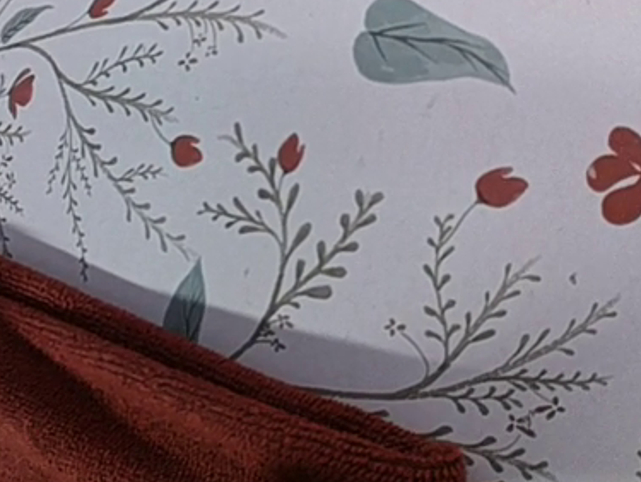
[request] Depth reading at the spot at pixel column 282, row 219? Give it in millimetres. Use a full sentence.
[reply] Looking through the camera, the spot at pixel column 282, row 219 is about 113 millimetres away.
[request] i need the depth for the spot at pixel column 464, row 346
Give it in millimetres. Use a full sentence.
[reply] Seen from the camera, the spot at pixel column 464, row 346 lies at a depth of 94 millimetres.
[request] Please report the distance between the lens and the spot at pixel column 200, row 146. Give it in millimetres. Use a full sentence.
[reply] The spot at pixel column 200, row 146 appears at a camera distance of 125 millimetres.
